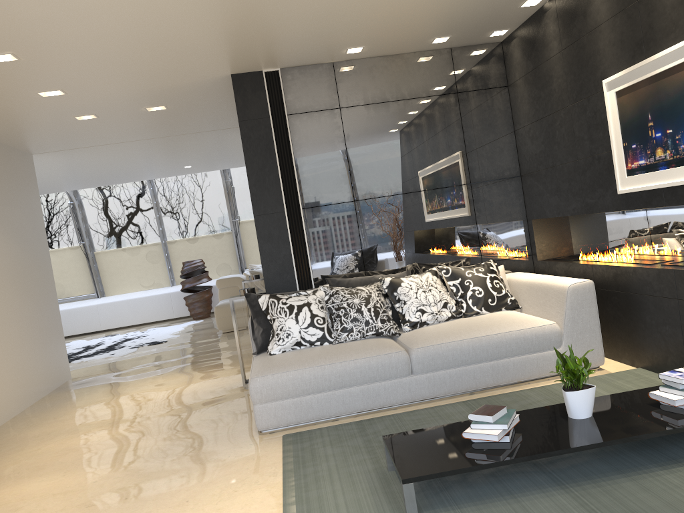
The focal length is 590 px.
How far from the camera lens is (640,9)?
3.70 m

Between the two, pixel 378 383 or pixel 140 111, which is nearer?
pixel 378 383

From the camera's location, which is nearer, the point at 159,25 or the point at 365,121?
the point at 159,25

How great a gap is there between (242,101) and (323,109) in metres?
0.75

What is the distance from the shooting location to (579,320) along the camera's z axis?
4380mm

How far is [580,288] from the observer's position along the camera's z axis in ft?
14.4

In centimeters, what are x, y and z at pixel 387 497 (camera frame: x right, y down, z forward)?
(22, 117, 287)

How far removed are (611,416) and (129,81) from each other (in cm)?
452

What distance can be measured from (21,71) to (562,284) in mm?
4415

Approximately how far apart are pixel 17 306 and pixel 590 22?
613 cm

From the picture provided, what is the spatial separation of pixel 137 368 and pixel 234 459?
14.2 ft

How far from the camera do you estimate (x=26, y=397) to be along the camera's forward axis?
20.6ft

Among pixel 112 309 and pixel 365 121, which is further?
pixel 112 309

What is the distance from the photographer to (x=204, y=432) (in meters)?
4.42

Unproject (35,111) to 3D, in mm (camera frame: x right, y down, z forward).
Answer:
(-2912, -1378, 5619)

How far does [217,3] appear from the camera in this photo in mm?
3822

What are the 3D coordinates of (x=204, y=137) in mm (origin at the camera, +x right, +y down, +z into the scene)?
(-1883, -1636, 8126)

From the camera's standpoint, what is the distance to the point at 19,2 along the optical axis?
3397 millimetres

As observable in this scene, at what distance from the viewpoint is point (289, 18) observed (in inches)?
168

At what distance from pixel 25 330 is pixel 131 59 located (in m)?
3.52

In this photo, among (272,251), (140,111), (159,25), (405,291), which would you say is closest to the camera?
(159,25)

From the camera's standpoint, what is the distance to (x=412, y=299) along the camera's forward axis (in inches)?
192

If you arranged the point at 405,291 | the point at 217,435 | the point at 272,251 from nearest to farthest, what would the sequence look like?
the point at 217,435
the point at 405,291
the point at 272,251
